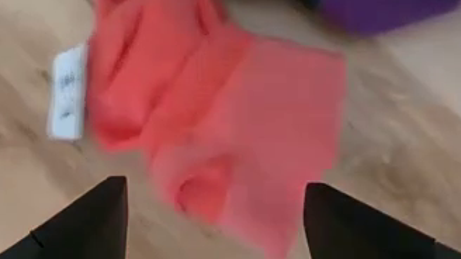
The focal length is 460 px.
Viewed in portrait after a clockwise quarter-turn, does the white tag at (65, 92) lie toward the bottom or top?

top

If this photo were rotated 90 degrees clockwise, would the red-pink sock at (210, 110) end up above or below the white tag at (65, 92)?

below

